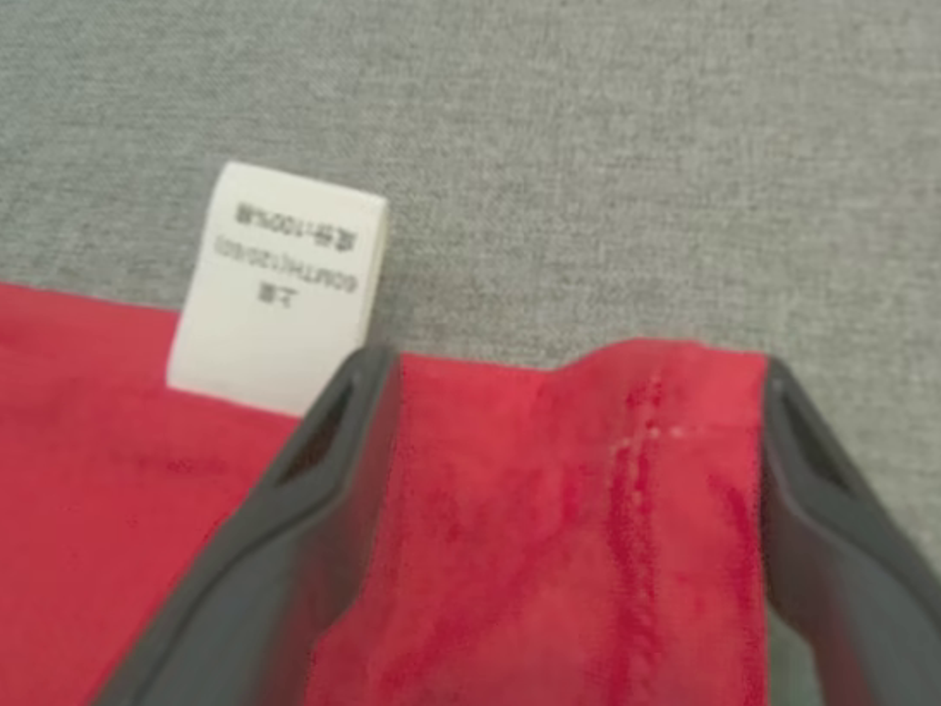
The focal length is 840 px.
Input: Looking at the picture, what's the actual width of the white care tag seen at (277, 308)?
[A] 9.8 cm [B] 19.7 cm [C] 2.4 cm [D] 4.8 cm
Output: C
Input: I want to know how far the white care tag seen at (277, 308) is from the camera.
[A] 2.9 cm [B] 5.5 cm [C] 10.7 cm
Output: C
